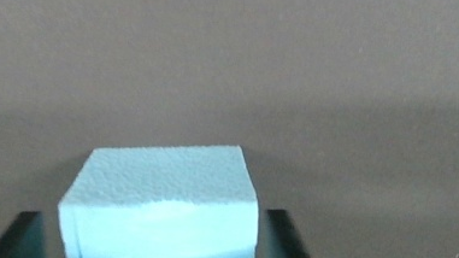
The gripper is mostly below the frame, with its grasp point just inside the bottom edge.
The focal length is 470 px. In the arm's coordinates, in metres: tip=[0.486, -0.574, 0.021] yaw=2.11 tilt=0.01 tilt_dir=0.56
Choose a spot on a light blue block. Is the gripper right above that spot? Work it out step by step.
Light blue block: at (160, 222)
Where the gripper would land: (155, 248)
Error right in the picture ≈ 0.004 m
Error up in the picture ≈ 0.019 m
Picture right, in the arm's axes = (cos(yaw), sin(yaw)) = (cos(2.11), sin(2.11)) = (-0.513, 0.858)
Picture up, in the arm's axes = (-sin(yaw), cos(yaw)) = (-0.858, -0.513)
Move = error right · picture right + error up · picture up = 0.004 · (-0.513, 0.858) + 0.019 · (-0.858, -0.513) = (-0.018, -0.006) m
Goal = tip + move = (0.486, -0.574) + (-0.018, -0.006) = (0.468, -0.580) m
Distance to move = √((-0.018)² + (-0.006)²) = 0.019 m
Lined up (within 0.02 m)? 0.019 < 0.02, so yes
